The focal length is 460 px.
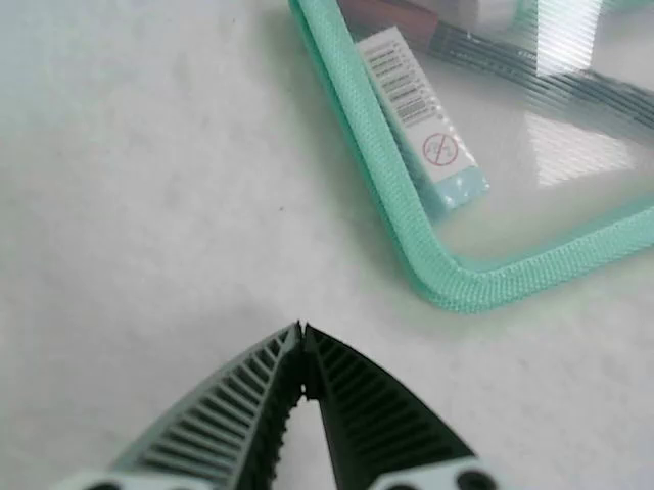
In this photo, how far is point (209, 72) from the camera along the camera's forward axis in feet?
0.642

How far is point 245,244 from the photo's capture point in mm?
183

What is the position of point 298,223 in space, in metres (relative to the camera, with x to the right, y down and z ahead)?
(-0.011, -0.009, 0.186)

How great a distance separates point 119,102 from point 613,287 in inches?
8.48

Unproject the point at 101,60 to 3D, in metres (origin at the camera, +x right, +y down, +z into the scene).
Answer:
(-0.094, -0.078, 0.194)

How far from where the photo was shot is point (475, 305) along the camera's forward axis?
0.582 feet

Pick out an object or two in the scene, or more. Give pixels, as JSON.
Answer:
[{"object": "small labelled block", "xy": [419, 111]}, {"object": "pouch", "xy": [368, 154]}]

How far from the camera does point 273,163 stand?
190mm

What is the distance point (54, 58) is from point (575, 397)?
0.823ft

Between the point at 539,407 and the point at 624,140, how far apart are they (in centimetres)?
12.2

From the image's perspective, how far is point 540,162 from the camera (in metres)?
0.201

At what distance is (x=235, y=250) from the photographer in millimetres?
182

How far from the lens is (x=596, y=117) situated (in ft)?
0.674

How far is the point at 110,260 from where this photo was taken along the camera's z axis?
0.587 feet

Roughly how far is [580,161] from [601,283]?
0.053 metres
